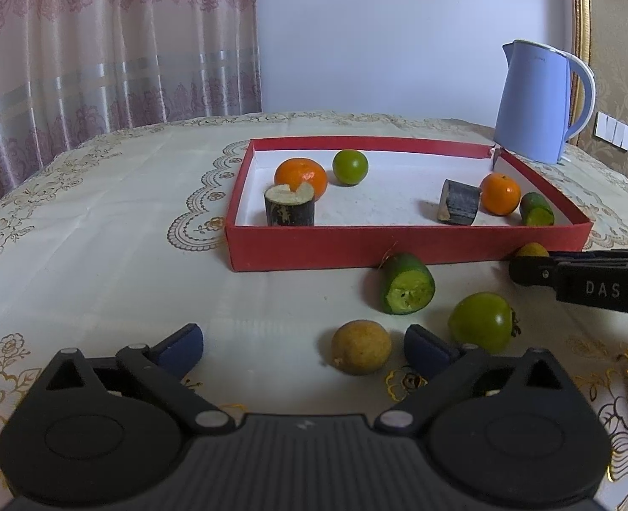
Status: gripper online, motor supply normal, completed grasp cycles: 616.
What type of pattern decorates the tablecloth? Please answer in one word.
Floral
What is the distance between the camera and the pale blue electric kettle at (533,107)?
41.7 cm
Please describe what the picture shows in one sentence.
The picture shows a covered table holding a shallow red and white tray with several pieces of produce in and in front of it, a pale blue jug-shaped vessel behind it, and dark gripper jaws in the foreground.
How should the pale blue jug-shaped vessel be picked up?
By its handle, keeping it upright.
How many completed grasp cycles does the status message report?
The status message reports 616 completed grasp cycles.
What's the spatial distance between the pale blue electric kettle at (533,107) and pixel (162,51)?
96.5 cm
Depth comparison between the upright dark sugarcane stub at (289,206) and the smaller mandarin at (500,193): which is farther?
the smaller mandarin
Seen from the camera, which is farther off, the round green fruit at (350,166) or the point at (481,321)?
the round green fruit
